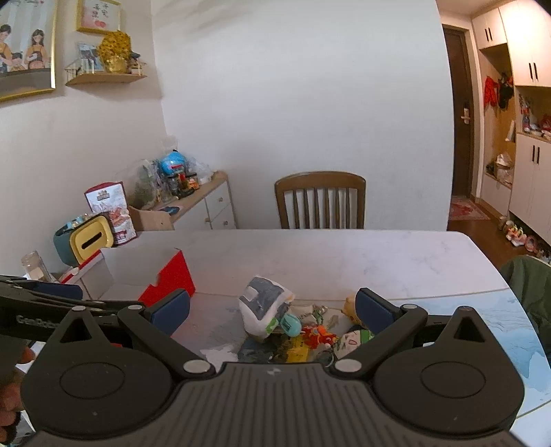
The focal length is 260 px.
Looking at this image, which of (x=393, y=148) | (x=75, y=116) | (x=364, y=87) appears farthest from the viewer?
(x=393, y=148)

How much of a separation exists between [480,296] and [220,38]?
1.482 m

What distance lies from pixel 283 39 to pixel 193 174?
2.690 feet

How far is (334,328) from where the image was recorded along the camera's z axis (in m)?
0.397

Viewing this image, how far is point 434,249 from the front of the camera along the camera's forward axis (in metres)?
0.542

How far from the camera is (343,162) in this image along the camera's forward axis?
123.0cm

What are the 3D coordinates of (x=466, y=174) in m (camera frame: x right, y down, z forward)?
(2.249, -0.650, 2.340)

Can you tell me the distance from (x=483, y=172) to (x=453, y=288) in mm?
2718

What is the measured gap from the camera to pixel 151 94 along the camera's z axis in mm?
1163

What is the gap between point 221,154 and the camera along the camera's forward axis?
134.5 cm

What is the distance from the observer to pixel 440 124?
1018mm

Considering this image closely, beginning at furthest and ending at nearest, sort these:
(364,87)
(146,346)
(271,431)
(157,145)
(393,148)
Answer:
(157,145), (393,148), (364,87), (146,346), (271,431)

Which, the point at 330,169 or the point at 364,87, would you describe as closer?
the point at 364,87

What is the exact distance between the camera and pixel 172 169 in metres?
1.258

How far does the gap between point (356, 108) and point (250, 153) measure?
1.936 ft

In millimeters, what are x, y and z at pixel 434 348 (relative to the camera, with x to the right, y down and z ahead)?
(45, 33, 56)

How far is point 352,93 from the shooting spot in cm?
106.7

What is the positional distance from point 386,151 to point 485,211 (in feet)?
6.382

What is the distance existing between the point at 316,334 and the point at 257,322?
8.7 cm

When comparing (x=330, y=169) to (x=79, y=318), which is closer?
(x=79, y=318)

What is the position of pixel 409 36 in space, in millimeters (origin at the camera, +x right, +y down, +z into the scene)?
(658, -940, 854)

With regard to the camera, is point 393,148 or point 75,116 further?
point 393,148

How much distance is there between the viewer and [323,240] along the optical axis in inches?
26.06
